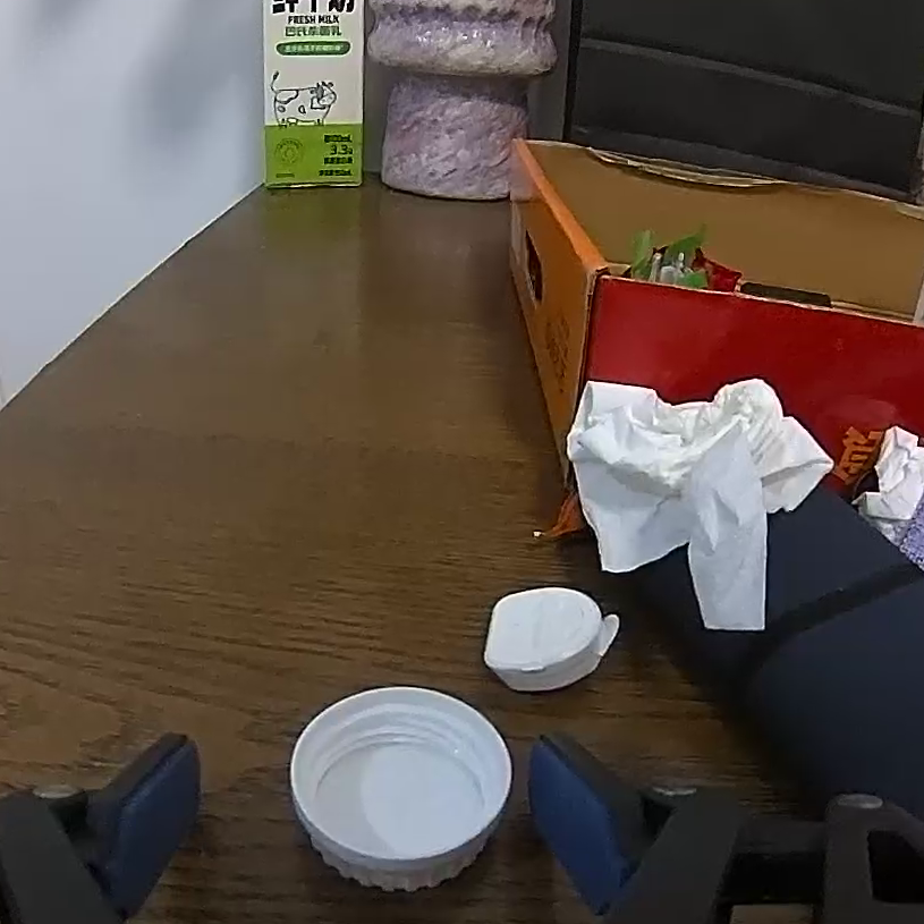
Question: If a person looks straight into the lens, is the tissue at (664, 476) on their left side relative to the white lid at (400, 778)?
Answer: yes

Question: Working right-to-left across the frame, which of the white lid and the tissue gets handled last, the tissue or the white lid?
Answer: the white lid

